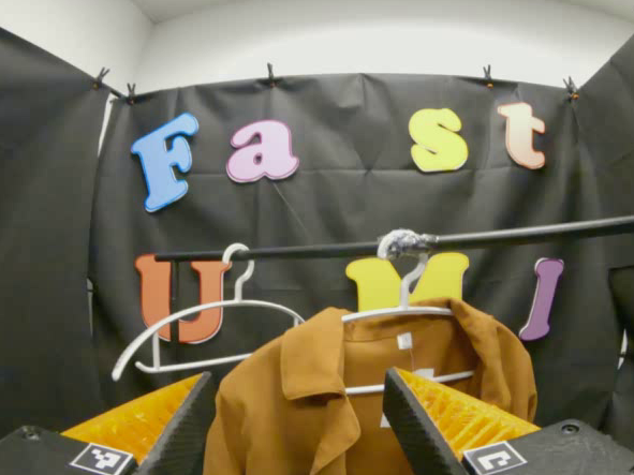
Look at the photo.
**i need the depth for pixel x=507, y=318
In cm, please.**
76.3cm

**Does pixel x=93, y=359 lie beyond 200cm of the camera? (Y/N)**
N

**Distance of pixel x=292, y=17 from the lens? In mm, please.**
1855mm

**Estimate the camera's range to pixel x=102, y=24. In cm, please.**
152.4cm

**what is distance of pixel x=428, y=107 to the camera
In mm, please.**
918mm

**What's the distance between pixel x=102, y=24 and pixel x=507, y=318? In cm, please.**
283.1cm

